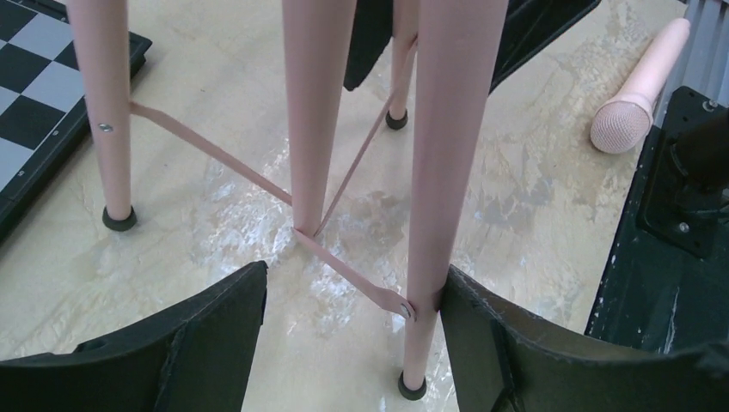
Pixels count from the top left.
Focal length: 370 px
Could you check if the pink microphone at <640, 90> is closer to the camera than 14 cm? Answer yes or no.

No

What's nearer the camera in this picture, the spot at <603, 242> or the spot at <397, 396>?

spot at <397, 396>

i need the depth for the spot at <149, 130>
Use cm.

29.8

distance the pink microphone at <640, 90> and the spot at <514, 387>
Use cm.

40.2

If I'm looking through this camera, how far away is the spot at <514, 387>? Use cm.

7.3

